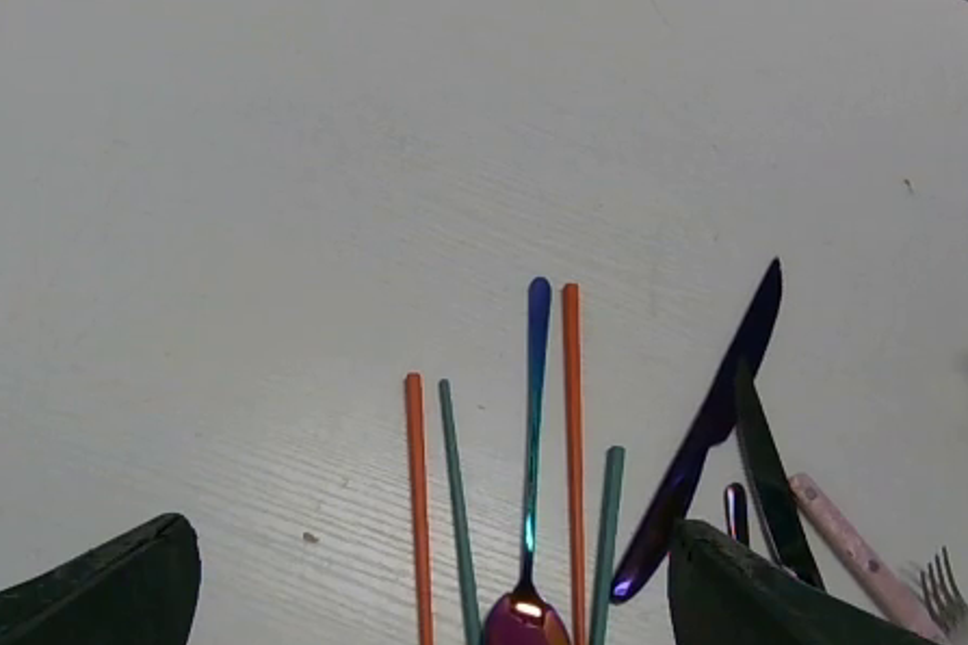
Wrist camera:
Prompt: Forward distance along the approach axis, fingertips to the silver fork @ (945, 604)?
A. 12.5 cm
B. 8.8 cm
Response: A. 12.5 cm

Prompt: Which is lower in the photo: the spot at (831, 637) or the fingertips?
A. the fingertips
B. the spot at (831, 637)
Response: B. the spot at (831, 637)

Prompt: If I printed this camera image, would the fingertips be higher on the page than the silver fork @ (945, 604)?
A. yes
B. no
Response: A. yes

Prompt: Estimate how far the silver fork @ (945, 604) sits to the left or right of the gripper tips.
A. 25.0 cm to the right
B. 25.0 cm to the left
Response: A. 25.0 cm to the right

